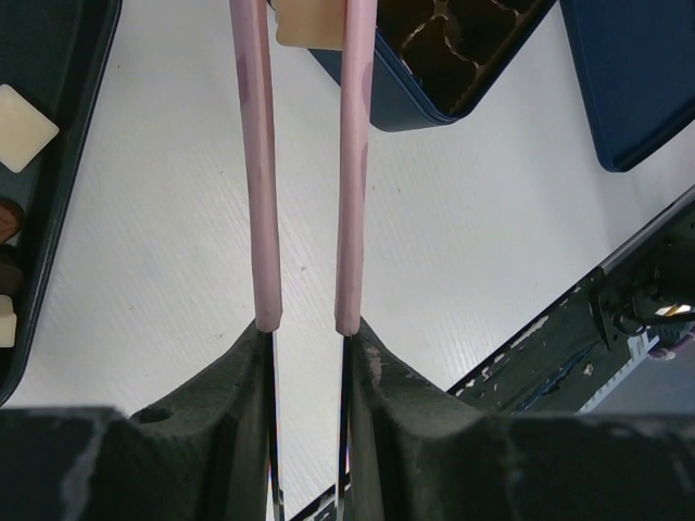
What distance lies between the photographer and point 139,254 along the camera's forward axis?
0.794ft

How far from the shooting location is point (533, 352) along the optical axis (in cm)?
41.2

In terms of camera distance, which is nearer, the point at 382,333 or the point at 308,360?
the point at 308,360

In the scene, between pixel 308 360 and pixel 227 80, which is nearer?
pixel 227 80

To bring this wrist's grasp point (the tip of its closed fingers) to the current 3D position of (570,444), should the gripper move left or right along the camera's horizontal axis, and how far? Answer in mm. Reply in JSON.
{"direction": "right", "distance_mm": 28}

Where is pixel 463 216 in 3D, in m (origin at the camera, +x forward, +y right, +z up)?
(0.350, 0.084, 0.032)

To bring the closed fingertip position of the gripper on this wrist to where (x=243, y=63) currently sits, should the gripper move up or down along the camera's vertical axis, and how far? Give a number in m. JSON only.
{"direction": "up", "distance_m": 0.057}

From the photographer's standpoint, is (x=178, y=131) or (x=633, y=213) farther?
(x=633, y=213)

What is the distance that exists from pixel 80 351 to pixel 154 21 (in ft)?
0.57

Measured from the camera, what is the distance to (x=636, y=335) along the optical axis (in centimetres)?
47.8

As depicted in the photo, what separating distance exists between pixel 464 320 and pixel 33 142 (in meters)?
0.30

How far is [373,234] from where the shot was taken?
31.3cm

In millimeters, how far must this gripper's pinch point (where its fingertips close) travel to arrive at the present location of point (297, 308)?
147

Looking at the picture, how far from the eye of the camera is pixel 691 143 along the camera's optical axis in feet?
1.58

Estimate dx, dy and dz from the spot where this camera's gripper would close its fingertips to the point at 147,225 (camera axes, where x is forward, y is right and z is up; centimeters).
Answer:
(9.3, -9.4, 3.8)

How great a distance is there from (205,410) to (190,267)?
0.20m

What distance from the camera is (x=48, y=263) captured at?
0.20 meters

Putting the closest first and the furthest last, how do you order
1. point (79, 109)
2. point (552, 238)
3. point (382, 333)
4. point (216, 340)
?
1. point (79, 109)
2. point (216, 340)
3. point (382, 333)
4. point (552, 238)

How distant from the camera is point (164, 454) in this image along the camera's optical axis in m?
0.04

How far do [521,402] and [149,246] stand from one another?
0.34 m

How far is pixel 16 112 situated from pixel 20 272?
0.231ft

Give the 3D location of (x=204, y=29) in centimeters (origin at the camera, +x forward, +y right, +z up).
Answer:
(24.0, -7.5, 12.1)

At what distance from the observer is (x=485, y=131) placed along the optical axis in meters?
0.35

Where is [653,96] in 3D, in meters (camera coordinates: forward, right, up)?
(0.434, 0.271, 0.147)

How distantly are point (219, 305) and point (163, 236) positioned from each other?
52 mm

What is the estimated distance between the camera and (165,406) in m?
0.08

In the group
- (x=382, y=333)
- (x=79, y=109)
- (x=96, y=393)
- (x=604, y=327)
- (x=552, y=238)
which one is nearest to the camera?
(x=79, y=109)
